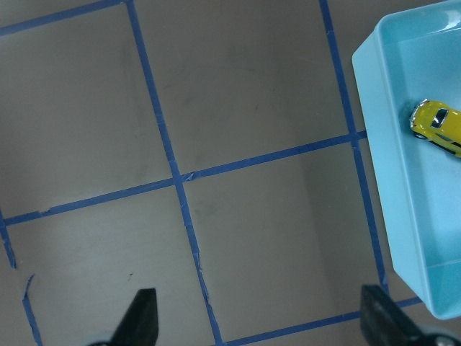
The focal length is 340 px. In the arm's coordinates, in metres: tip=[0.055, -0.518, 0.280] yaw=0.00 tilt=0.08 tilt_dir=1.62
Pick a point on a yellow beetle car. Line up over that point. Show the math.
Yellow beetle car: pixel (434, 122)
Spot straight below the gripper: (242, 209)
Error right in the image ~ 0.231 m
Error up in the image ~ 0.106 m
Image right, in the arm's axes = (cos(yaw), sin(yaw)) = (cos(0.00), sin(0.00)) = (1.000, 0.000)
Image up, in the arm's axes = (-sin(yaw), cos(yaw)) = (0.000, 1.000)
Move = error right * image right + error up * image up = 0.231 * (1.000, 0.000) + 0.106 * (0.000, 1.000) = (0.231, 0.106) m
Target = tip + move = (0.055, -0.518) + (0.231, 0.106) = (0.286, -0.412) m
Length of the move = sqrt(0.231**2 + 0.106**2) = 0.254 m
Already lined up (within 0.02 m)? 0.254 >= 0.02, so no
